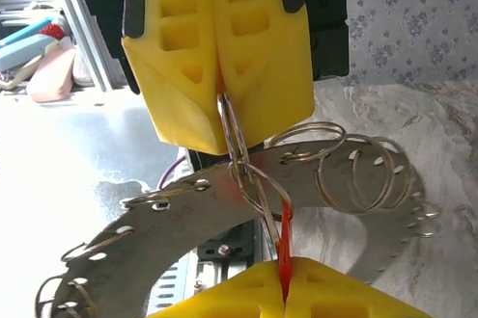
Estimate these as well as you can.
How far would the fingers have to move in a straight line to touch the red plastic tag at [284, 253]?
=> 1.1 centimetres
